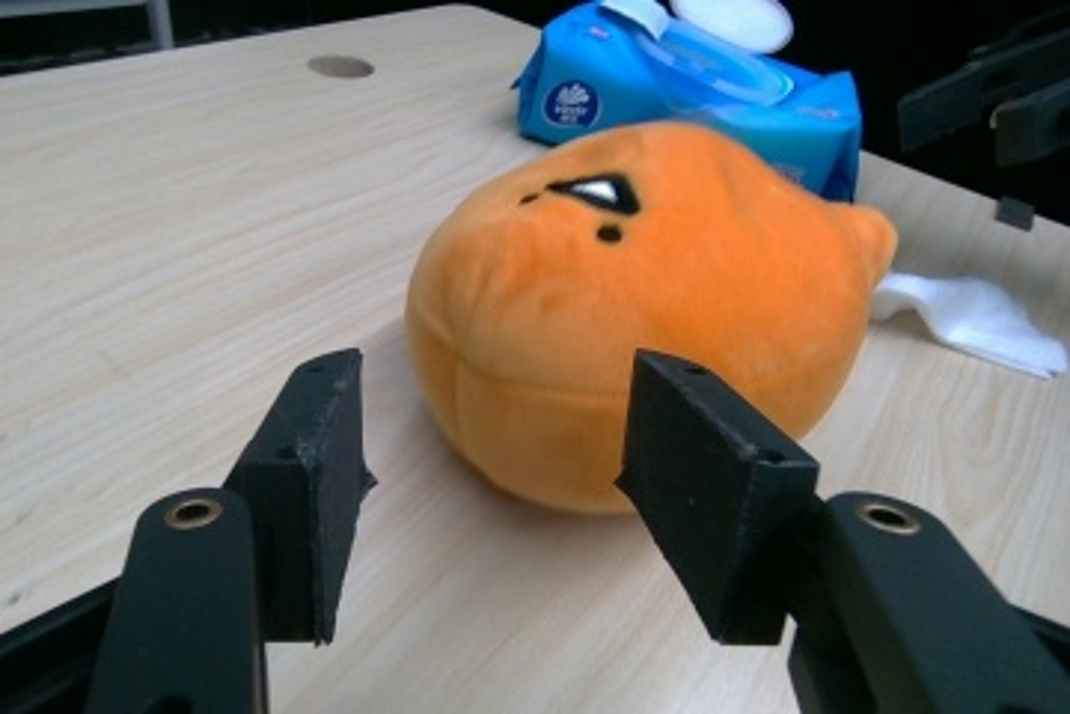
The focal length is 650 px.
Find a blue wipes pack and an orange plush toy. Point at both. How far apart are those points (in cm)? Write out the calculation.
Blue wipes pack: pixel (625, 66), depth ≈ 37.9 cm
Orange plush toy: pixel (643, 242), depth ≈ 16.5 cm
Difference across the image ≈ 15.3 cm
Depth difference = 37.9 - 16.5 = 21.4 cm
Total distance = sqrt(difference across the image^2 + depth difference^2) = sqrt(15.3^2 + 21.4^2) = 26.3 cm
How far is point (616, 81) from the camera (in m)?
0.380
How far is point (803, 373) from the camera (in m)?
0.170
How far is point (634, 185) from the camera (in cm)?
17.4
